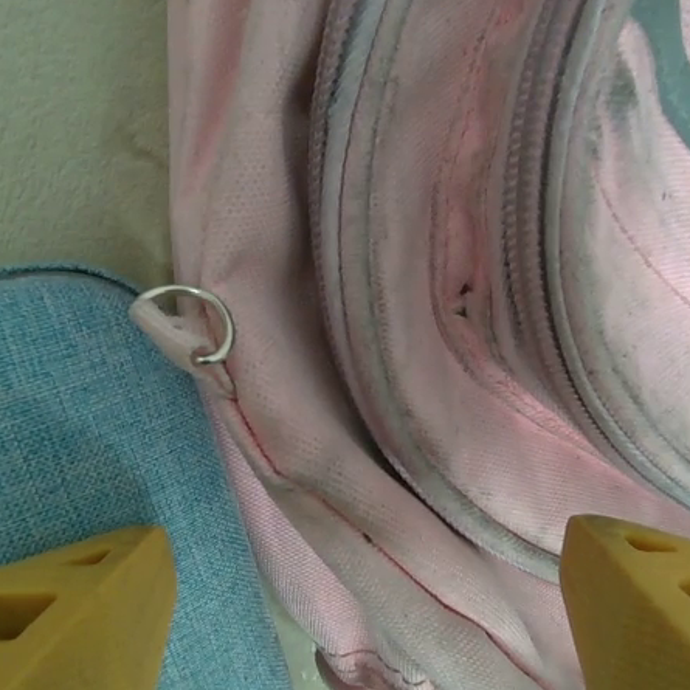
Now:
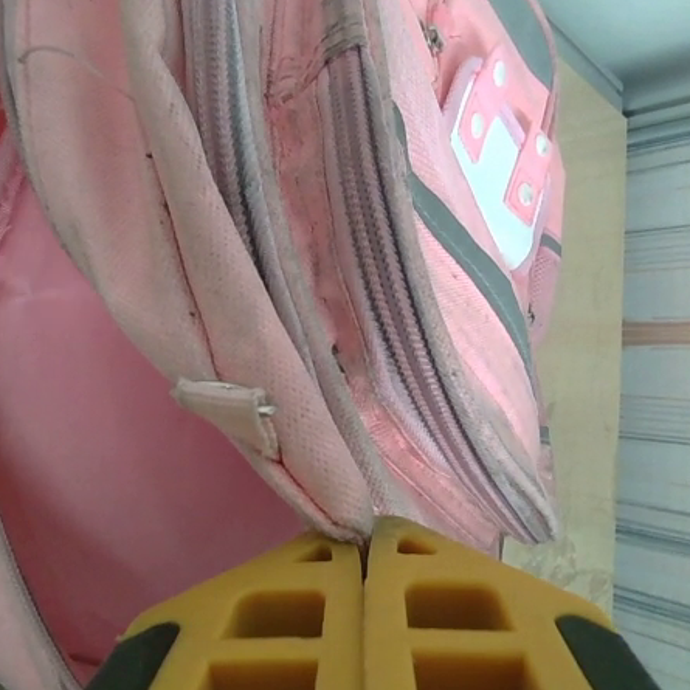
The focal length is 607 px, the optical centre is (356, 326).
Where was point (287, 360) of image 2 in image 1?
moved
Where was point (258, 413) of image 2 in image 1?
moved
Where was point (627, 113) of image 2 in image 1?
out of view
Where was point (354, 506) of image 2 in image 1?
moved
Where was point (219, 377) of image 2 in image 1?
moved
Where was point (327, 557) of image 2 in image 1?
on the gripper
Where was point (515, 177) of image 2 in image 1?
out of view
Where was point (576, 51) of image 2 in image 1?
out of view
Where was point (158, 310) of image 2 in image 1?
moved
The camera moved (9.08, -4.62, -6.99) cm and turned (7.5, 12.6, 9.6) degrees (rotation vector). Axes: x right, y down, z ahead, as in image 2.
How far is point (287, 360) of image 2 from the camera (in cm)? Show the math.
Match in image 1: it moved, so can't triangulate
Depth ≈ 8.2 cm
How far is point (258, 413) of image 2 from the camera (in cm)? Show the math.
Match in image 1: it moved, so can't triangulate
Depth ≈ 8.0 cm
